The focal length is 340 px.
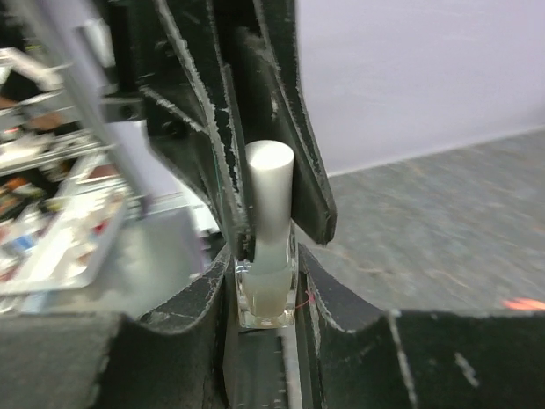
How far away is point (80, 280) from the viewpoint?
66.9cm

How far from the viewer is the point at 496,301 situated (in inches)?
18.99

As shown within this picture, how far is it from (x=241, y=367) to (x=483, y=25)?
75.5 centimetres

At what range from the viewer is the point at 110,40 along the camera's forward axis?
0.448 feet

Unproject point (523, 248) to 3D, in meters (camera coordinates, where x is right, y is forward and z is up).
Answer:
(0.394, 0.534, -0.069)

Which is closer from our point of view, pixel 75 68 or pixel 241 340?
pixel 241 340

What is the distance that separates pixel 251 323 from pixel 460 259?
52.4 centimetres

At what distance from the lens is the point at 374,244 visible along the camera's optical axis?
605 mm

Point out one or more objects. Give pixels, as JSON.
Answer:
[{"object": "small clear glass bottle", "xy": [267, 295]}]

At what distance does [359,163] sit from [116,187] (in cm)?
58.1

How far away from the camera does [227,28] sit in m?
0.108

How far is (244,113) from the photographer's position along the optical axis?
110 millimetres

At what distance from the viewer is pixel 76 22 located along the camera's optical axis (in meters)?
0.598

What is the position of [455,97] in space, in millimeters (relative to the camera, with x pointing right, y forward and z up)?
(402, 747, 236)

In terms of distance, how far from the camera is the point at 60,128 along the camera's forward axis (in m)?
1.272

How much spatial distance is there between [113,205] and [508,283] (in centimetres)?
78.6

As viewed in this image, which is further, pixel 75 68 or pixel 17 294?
pixel 17 294

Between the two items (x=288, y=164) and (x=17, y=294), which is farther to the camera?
(x=17, y=294)
